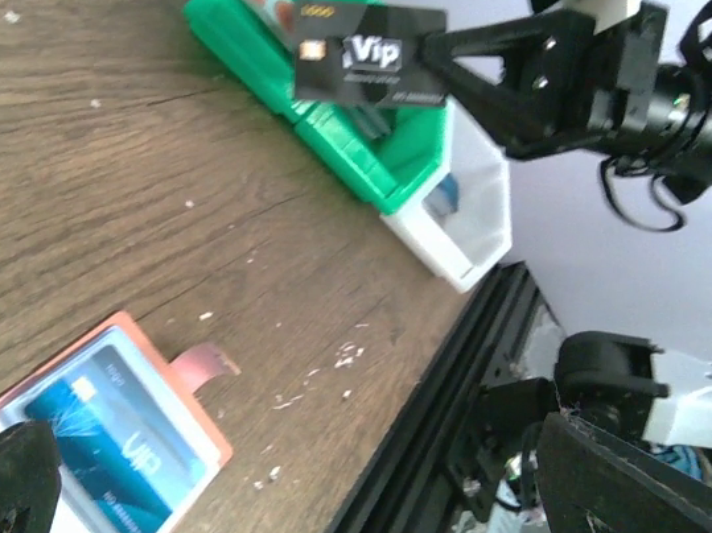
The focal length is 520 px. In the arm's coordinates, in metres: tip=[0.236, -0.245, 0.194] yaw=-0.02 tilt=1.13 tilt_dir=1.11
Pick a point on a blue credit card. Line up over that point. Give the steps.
Blue credit card: at (112, 450)
Going straight down, the gripper lands at: (2, 512)
Gap right in the image ≈ 0.039 m
Gap up in the image ≈ 0.029 m
Image right, in the arm's axes = (cos(yaw), sin(yaw)) = (cos(-0.02), sin(-0.02)) = (1.000, -0.020)
Image up, in the arm's axes = (-sin(yaw), cos(yaw)) = (0.020, 1.000)
Move = gap right * image right + gap up * image up = 0.039 * (1.000, -0.020) + 0.029 * (0.020, 1.000) = (0.040, 0.028) m
New position = tip + move = (0.236, -0.245) + (0.040, 0.028) = (0.276, -0.217) m
Distance to move = sqrt(0.040^2 + 0.028^2) = 0.049 m
Lined up already (within 0.02 m)? 0.049 >= 0.02, so no
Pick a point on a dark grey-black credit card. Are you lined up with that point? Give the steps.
Dark grey-black credit card: at (370, 53)
Going straight down, the gripper lands at: (2, 512)
Gap right in the image ≈ 0.085 m
Gap up in the image ≈ 0.215 m
Image right, in the arm's axes = (cos(yaw), sin(yaw)) = (cos(-0.02), sin(-0.02)) = (1.000, -0.020)
Image up, in the arm's axes = (-sin(yaw), cos(yaw)) = (0.020, 1.000)
Move = gap right * image right + gap up * image up = 0.085 * (1.000, -0.020) + 0.215 * (0.020, 1.000) = (0.089, 0.213) m
New position = tip + move = (0.236, -0.245) + (0.089, 0.213) = (0.325, -0.032) m
Distance to move = sqrt(0.089^2 + 0.213^2) = 0.231 m
Lined up (within 0.02 m)? 0.231 >= 0.02, so no
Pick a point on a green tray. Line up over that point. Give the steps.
Green tray: at (328, 139)
Going straight down, the gripper lands at: (2, 512)
Gap right in the image ≈ 0.169 m
Gap up in the image ≈ 0.287 m
Image right, in the arm's axes = (cos(yaw), sin(yaw)) = (cos(-0.02), sin(-0.02)) = (1.000, -0.020)
Image up, in the arm's axes = (-sin(yaw), cos(yaw)) = (0.020, 1.000)
Move = gap right * image right + gap up * image up = 0.169 * (1.000, -0.020) + 0.287 * (0.020, 1.000) = (0.175, 0.284) m
New position = tip + move = (0.236, -0.245) + (0.175, 0.284) = (0.411, 0.039) m
Distance to move = sqrt(0.175^2 + 0.284^2) = 0.334 m
Lined up already (within 0.02 m)? 0.334 >= 0.02, so no
